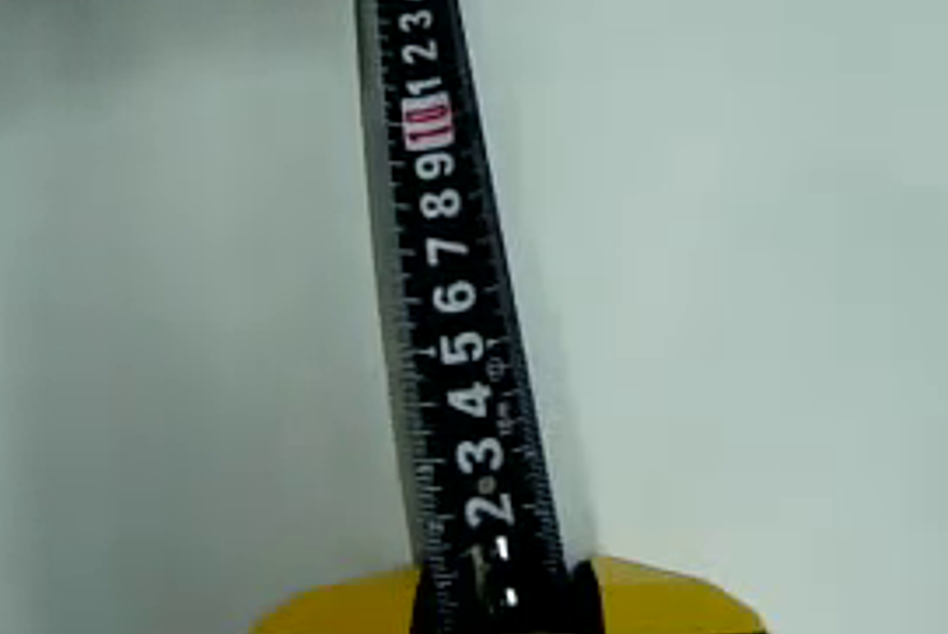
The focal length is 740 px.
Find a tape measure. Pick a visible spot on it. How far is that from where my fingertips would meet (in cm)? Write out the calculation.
Where the fingertips would meet: pixel (534, 554), depth: about 12.5 cm
Tape measure: pixel (474, 457), depth: about 12.0 cm
Forward = object depth - fingertip depth = 12.0 - 12.5 = -0.5 cm
Right of the fingertips: about -1.0 cm
Down from the fingertips: about -2.1 cm
Total distance = sqrt(forward^2 + right^2 + down^2) = sqrt((-0.5)^2 + (-1.0)^2 + (-2.1)^2) = 2.4 cm
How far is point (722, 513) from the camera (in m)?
0.129
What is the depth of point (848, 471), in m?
0.130
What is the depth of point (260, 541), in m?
0.129
